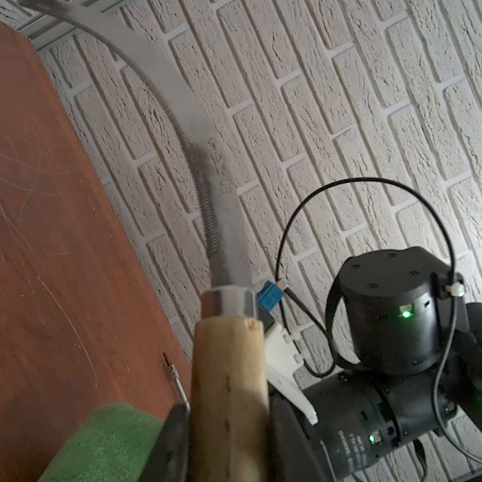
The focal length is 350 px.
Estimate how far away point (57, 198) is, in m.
0.421
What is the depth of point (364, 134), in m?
0.587
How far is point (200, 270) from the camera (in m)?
0.628
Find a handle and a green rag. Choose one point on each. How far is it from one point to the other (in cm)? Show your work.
Handle: at (227, 375), depth ≈ 8.0 cm
Green rag: at (94, 471), depth ≈ 20.9 cm
Offset in the image plane ≈ 13.5 cm
Depth offset = 20.9 − 8.0 = 12.9 cm
Straight-line distance = √(offset in the image plane² + depth offset²) = √(13.5² + 12.9²) = 18.7 cm
